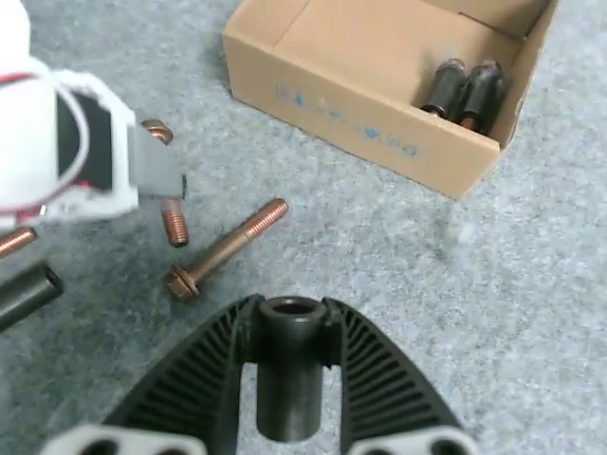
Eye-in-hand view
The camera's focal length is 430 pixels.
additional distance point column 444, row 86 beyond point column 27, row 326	0.061 metres.
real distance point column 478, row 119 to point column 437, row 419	0.218 metres.
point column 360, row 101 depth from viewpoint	0.217 metres.
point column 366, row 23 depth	0.304 metres.
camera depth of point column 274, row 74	0.232 metres.
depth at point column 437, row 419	0.080 metres.
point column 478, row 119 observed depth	0.259 metres.
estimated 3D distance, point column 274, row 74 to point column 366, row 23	0.112 metres.
